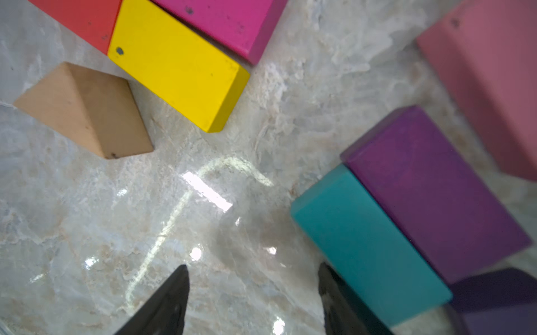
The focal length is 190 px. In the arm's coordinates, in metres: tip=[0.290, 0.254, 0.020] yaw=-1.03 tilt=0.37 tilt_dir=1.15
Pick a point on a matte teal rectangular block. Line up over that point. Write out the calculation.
Matte teal rectangular block: pixel (366, 243)
Going straight down, the gripper lands at: (261, 261)
Offset right in the image ≈ 0.045 m
Offset up in the image ≈ 0.025 m
Image right, in the arm's axes = (cos(yaw), sin(yaw)) = (cos(-1.03), sin(-1.03)) = (0.515, -0.857)
Image up, in the arm's axes = (-sin(yaw), cos(yaw)) = (0.857, 0.515)
Move = offset right · image right + offset up · image up = 0.045 · (0.515, -0.857) + 0.025 · (0.857, 0.515) = (0.045, -0.026) m
New position = tip + move = (0.290, 0.254) + (0.045, -0.026) = (0.335, 0.228) m
Distance to move = √(0.045² + (-0.026)²) = 0.052 m
Lined up to begin with (within 0.02 m)? 0.052 ≥ 0.02, so no
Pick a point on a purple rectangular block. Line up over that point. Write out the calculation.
Purple rectangular block: pixel (430, 185)
Going straight down, the gripper lands at: (261, 261)
Offset right in the image ≈ 0.064 m
Offset up in the image ≈ 0.049 m
Image right, in the arm's axes = (cos(yaw), sin(yaw)) = (cos(-1.03), sin(-1.03)) = (0.515, -0.857)
Image up, in the arm's axes = (-sin(yaw), cos(yaw)) = (0.857, 0.515)
Move = offset right · image right + offset up · image up = 0.064 · (0.515, -0.857) + 0.049 · (0.857, 0.515) = (0.075, -0.030) m
New position = tip + move = (0.290, 0.254) + (0.075, -0.030) = (0.365, 0.224) m
Distance to move = √(0.075² + (-0.030)²) = 0.081 m
Lined up to begin with (within 0.02 m)? 0.081 ≥ 0.02, so no
